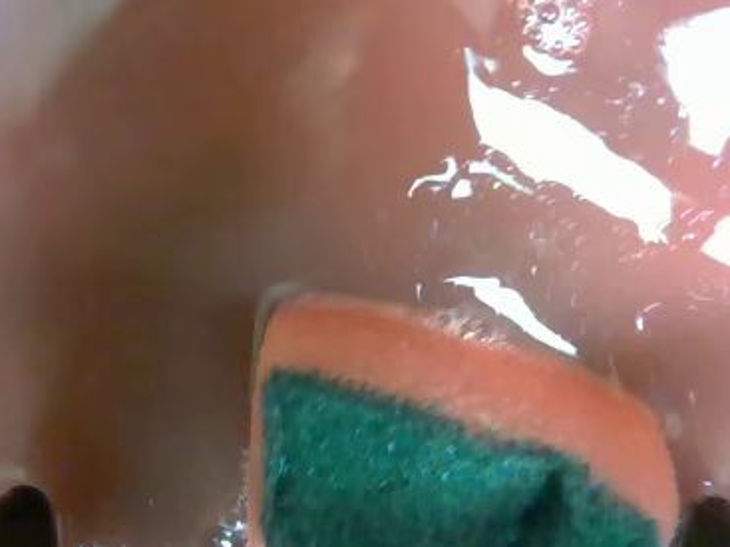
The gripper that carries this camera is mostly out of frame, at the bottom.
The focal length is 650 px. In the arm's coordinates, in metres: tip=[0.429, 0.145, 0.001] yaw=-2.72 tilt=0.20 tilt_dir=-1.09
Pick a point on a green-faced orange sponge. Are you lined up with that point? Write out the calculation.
Green-faced orange sponge: pixel (464, 492)
Going straight down, the gripper lands at: (360, 525)
Error right in the picture ≈ 0.014 m
Error up in the picture ≈ 0.012 m
Picture right, in the arm's axes = (cos(yaw), sin(yaw)) = (cos(-2.72), sin(-2.72)) = (-0.912, -0.409)
Picture up, in the arm's axes = (-sin(yaw), cos(yaw)) = (0.409, -0.912)
Move = error right * picture right + error up * picture up = 0.014 * (-0.912, -0.409) + 0.012 * (0.409, -0.912) = (-0.008, -0.017) m
Goal = tip + move = (0.429, 0.145) + (-0.008, -0.017) = (0.421, 0.128) m
Length of the move = sqrt((-0.008)^2 + (-0.017)^2) = 0.019 m
Lined up (within 0.02 m)? 0.019 < 0.02, so yes
